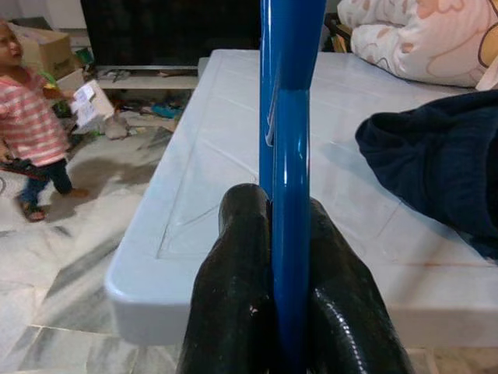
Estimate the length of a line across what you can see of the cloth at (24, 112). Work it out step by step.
Real size ≈ 29.2 cm
Edge pixels: (13, 83), (44, 164)
Size in the image = √((44 - 13)² + (164 - 83)²) = 87 px
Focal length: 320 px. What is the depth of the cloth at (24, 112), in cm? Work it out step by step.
Distance = focal length · real size / size in the image = 320 · 29.2 / 87 = 107.4 cm
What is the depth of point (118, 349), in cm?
86.2
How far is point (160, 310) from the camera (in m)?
0.17
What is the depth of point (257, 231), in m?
0.07
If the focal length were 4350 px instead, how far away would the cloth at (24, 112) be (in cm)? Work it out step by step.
Distance = focal length · real size / size in the image = 4350 · 29.2 / 87 = 1460.0 cm
